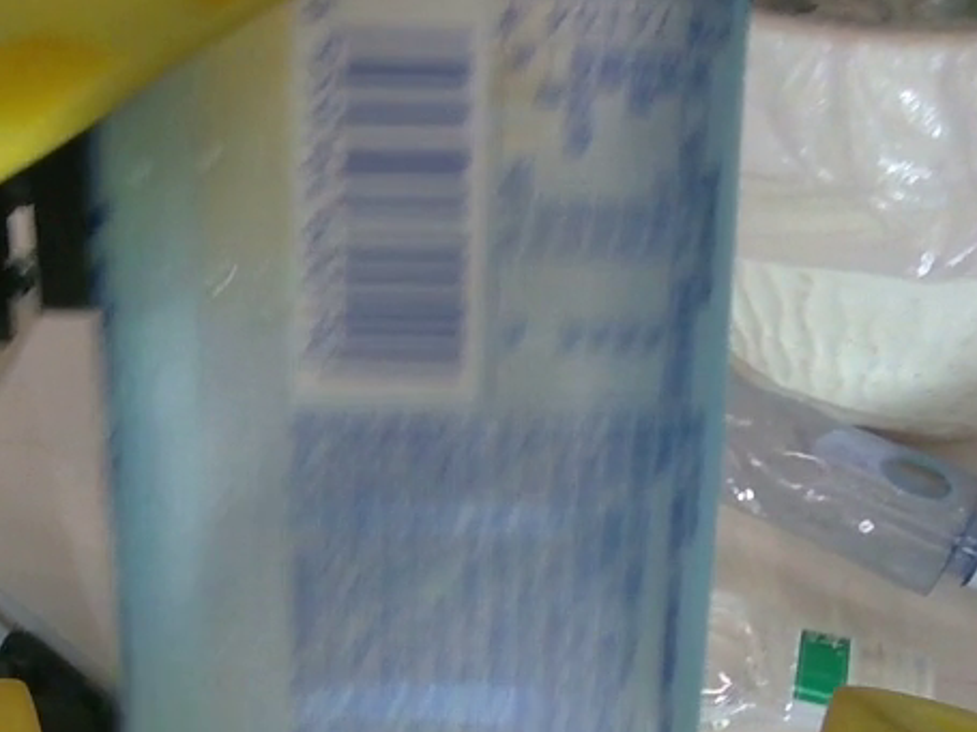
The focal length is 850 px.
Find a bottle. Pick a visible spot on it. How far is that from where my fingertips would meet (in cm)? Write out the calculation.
Where the fingertips would meet: pixel (428, 726), depth ≈ 9.4 cm
Bottle: pixel (896, 509), depth ≈ 34.0 cm
Forward = object depth - fingertip depth = 34.0 - 9.4 = 24.6 cm
Right of the fingertips ≈ 19.4 cm
Down from the fingertips ≈ 0.1 cm
Straight-line distance = √(forward² + right² + down²) = √(24.6² + 19.4² + 0.1²) = 31.3 cm
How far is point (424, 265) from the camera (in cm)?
6.4
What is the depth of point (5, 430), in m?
0.637
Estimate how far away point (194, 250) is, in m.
0.065
